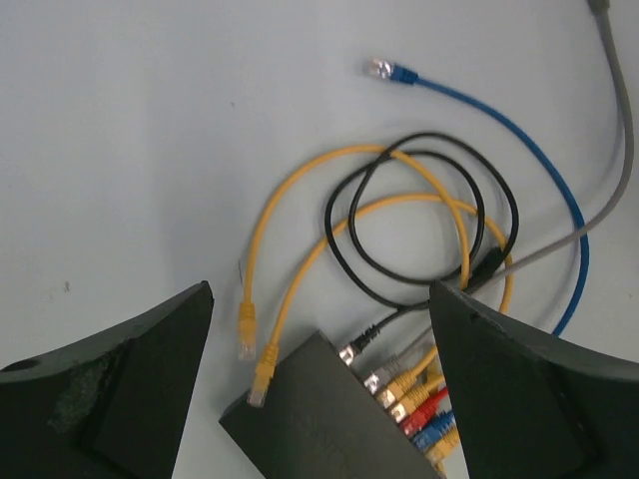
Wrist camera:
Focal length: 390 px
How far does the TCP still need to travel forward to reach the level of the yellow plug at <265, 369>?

0.022m

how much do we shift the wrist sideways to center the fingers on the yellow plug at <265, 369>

0.038m to the left

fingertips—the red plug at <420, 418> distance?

0.199m

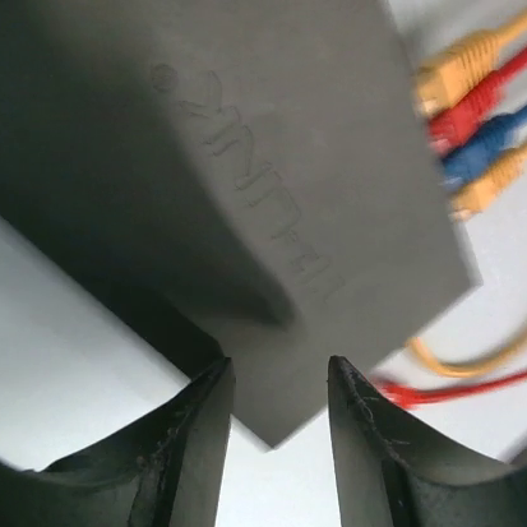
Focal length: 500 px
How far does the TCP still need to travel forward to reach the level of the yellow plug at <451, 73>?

0.064m

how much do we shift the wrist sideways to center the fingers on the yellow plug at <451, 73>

0.053m to the right

